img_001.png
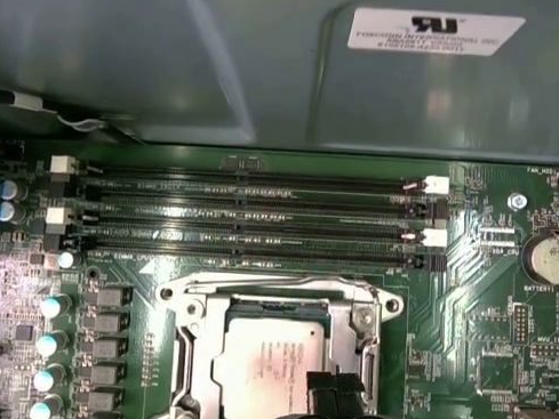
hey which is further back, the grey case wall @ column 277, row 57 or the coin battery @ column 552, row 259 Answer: Between the grey case wall @ column 277, row 57 and the coin battery @ column 552, row 259, the object deeper in the scene is the coin battery.
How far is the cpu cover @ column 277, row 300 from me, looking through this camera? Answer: By my estimate, the cpu cover @ column 277, row 300 is 0.187 meters from the camera.
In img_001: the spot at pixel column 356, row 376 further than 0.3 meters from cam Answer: No.
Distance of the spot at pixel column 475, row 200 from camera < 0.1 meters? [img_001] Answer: No.
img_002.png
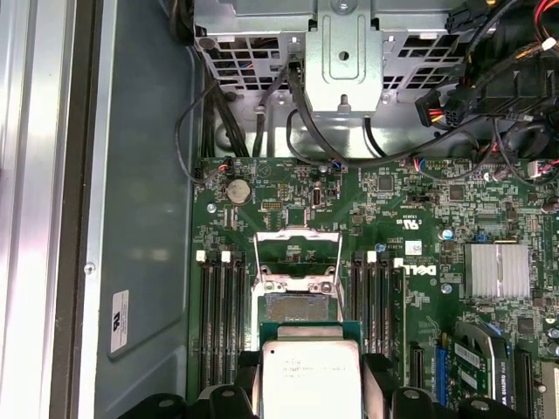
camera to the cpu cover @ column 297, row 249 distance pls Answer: The cpu cover @ column 297, row 249 lies at roughly 0.289 meters from the camera.
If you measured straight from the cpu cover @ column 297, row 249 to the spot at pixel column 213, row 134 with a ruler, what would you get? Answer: A string stretched from the cpu cover @ column 297, row 249 to the spot at pixel column 213, row 134 would measure 0.131 meters.
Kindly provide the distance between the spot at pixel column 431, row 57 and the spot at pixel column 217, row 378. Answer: The distance separating the spot at pixel column 431, row 57 and the spot at pixel column 217, row 378 is roughly 0.298 meters.
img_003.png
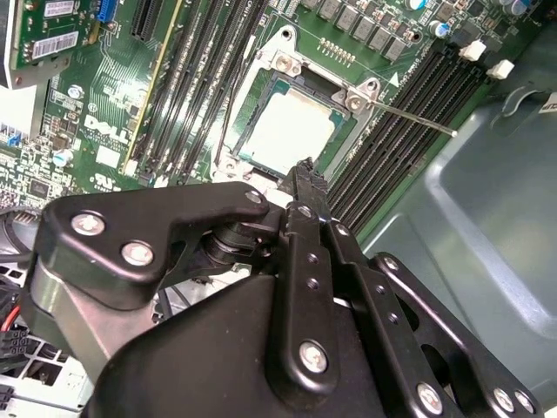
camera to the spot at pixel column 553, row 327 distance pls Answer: The distance from the camera to the spot at pixel column 553, row 327 is 0.125 meters.
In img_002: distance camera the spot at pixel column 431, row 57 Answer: From where the picture was taken, the spot at pixel column 431, row 57 is about 0.246 meters away.
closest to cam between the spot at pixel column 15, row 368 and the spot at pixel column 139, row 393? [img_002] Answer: For the spot at pixel column 15, row 368 versus the spot at pixel column 139, row 393, closer to the camera is the spot at pixel column 139, row 393.
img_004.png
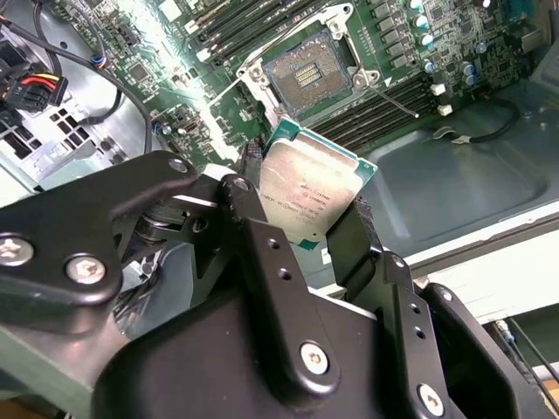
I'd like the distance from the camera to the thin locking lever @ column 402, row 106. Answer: The thin locking lever @ column 402, row 106 lies at roughly 0.297 meters from the camera.
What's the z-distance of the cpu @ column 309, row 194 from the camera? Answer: From the viewpoint of this photo, the cpu @ column 309, row 194 is 0.145 meters away.
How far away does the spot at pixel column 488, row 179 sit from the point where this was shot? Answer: In camera coordinates, the spot at pixel column 488, row 179 has a depth of 0.230 meters.
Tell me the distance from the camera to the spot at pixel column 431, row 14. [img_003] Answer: The image puts the spot at pixel column 431, row 14 at a depth of 0.177 meters.
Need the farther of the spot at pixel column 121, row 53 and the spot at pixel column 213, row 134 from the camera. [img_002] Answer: Given the spot at pixel column 121, row 53 and the spot at pixel column 213, row 134, the farther one from the lens is the spot at pixel column 213, row 134.
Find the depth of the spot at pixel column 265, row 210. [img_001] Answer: The spot at pixel column 265, row 210 has a depth from the camera of 0.190 meters.
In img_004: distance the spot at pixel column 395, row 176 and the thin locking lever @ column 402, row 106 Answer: Going straight from the spot at pixel column 395, row 176 to the thin locking lever @ column 402, row 106 covers 0.063 meters.
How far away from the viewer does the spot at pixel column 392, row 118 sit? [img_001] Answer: The depth at the spot at pixel column 392, row 118 is 0.142 meters.
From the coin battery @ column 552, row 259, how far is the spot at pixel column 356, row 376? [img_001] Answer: The straight-line distance between the coin battery @ column 552, row 259 and the spot at pixel column 356, row 376 is 0.100 meters.
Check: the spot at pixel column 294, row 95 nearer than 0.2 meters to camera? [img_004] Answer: No.
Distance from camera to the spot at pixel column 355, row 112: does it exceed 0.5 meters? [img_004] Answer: No.
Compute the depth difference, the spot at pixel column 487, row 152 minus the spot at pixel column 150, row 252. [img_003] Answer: Compared with the spot at pixel column 150, row 252, the spot at pixel column 487, row 152 is farther from the lens by 0.120 meters.
